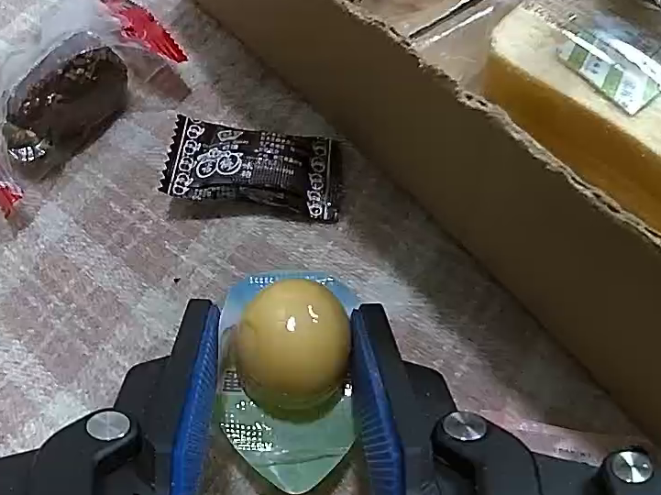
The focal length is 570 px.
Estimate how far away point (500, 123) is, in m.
0.098
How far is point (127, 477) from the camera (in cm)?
7.1
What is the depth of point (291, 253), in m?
0.158
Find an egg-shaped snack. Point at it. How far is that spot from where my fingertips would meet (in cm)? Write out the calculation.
Where the fingertips would meet: pixel (283, 332), depth ≈ 12.9 cm
Egg-shaped snack: pixel (291, 339), depth ≈ 11.1 cm
Forward = object depth - fingertip depth = 11.1 - 12.9 = -1.8 cm
Right of the fingertips ≈ 0.2 cm
Down from the fingertips ≈ -0.4 cm
Total distance = √(forward² + right² + down²) = √((-1.8)² + 0.2² + (-0.4)²) = 1.9 cm
